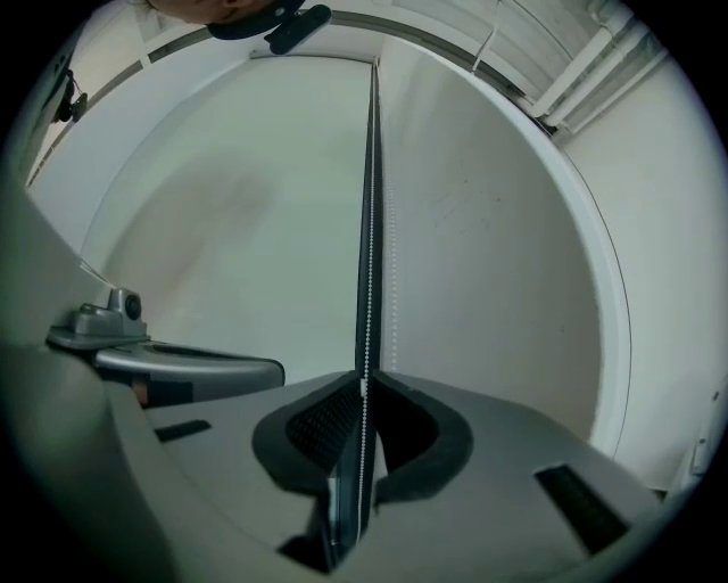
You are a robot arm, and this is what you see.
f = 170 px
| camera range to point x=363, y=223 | 26.7 centimetres |
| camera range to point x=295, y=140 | 27.0 centimetres |
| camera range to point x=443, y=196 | 11.4 centimetres |
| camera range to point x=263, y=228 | 22.1 centimetres |
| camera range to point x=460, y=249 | 9.6 centimetres |
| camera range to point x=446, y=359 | 9.9 centimetres |
